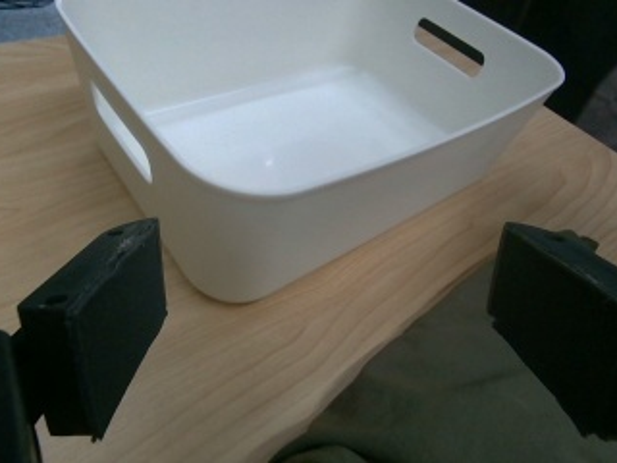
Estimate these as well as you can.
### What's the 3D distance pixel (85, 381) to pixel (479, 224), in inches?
Close to 11.5 in.

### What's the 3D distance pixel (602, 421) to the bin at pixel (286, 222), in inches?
Close to 4.8 in.

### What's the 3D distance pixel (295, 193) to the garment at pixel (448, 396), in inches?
Close to 4.8 in.

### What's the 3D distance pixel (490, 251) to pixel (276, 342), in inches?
Close to 6.5 in.

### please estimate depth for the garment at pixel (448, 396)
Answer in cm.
I'd say 19.7 cm.

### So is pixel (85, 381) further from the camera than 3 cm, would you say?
yes

